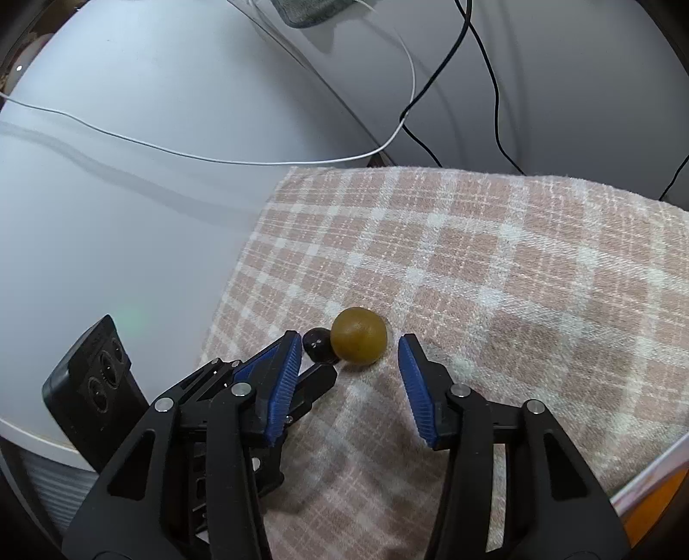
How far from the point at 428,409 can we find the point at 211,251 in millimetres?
286

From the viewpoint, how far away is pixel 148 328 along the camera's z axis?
23.8cm

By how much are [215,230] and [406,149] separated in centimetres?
31.9

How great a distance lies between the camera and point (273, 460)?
0.10 m

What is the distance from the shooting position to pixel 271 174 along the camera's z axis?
1.025 feet

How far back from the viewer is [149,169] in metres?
0.20

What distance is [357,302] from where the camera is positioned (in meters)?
0.17

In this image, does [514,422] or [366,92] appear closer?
[514,422]

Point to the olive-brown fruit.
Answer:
(358, 335)

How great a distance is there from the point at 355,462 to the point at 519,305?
131 millimetres

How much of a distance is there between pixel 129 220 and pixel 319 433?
266mm

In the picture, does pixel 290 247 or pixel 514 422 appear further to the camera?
pixel 290 247

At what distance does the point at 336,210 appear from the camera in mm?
225

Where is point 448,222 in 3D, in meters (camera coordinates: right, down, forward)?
(0.064, -0.030, 0.154)

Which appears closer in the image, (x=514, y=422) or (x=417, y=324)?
(x=514, y=422)

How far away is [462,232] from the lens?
0.15m

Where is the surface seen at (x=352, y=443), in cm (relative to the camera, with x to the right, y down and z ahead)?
(0.4, 10.6, 13.9)

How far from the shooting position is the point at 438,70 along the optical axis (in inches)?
6.34
